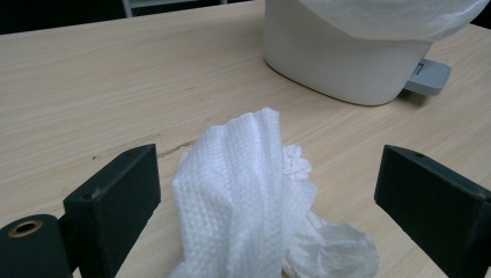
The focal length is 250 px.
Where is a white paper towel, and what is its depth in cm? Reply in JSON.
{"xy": [244, 190], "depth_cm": 13.4}
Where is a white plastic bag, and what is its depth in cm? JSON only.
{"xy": [372, 20], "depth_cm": 19.4}
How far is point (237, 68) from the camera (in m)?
0.319
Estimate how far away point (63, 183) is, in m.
0.184
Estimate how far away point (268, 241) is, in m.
0.128
